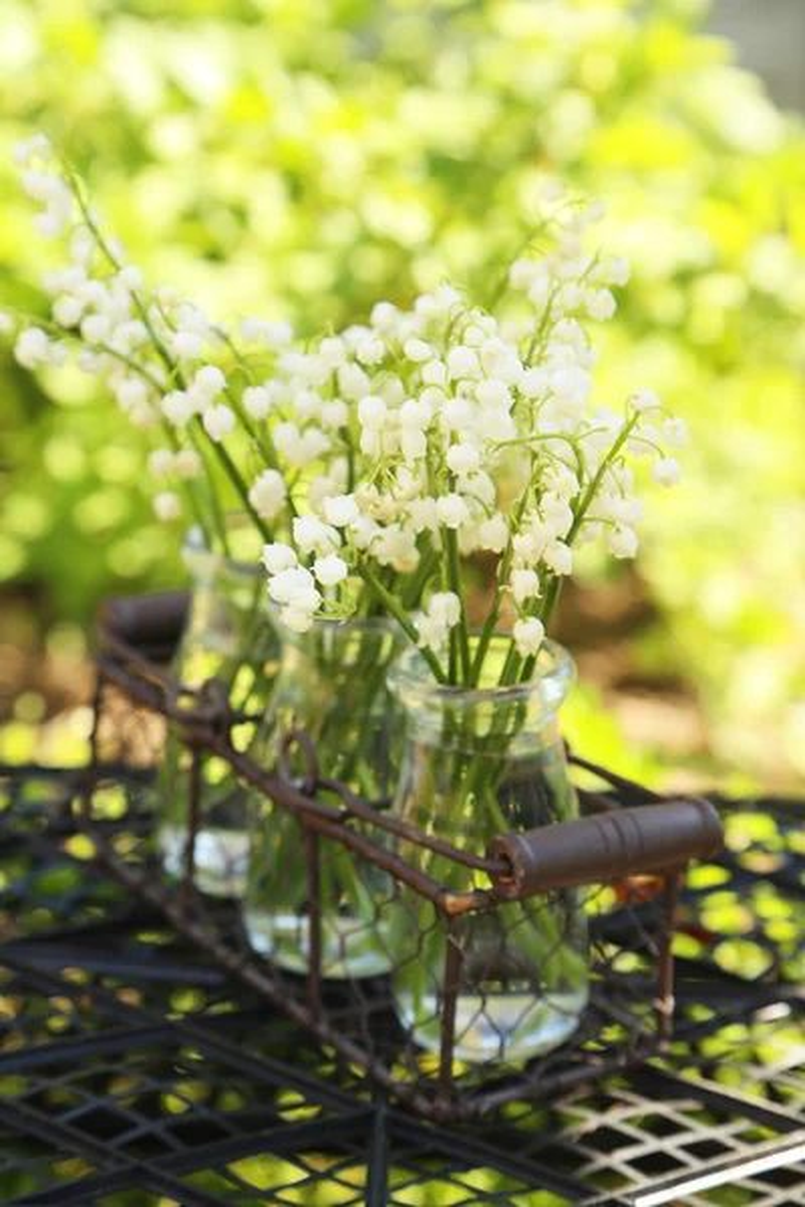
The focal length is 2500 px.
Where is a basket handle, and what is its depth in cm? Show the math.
Position in the image: (604, 847)
Edges: (492, 874), (721, 825)
Span in pixels = sqrt((721 - 492)^2 + (874 - 825)^2) = 234 px
Physical span: about 7.3 cm
Distance = focal length * physical span / span in pixels = 2500 * 7.3 / 234 = 78.0 cm
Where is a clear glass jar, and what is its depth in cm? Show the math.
Position in the image: (471, 807)
Edges: (496, 638), (500, 1061)
Span in pixels = sqrt((500 - 496)^2 + (1061 - 638)^2) = 423 px
Physical span: about 13.5 cm
Distance = focal length * physical span / span in pixels = 2500 * 13.5 / 423 = 79.8 cm
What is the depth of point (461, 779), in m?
0.800
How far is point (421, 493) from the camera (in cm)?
76.5
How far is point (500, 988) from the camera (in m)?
0.803
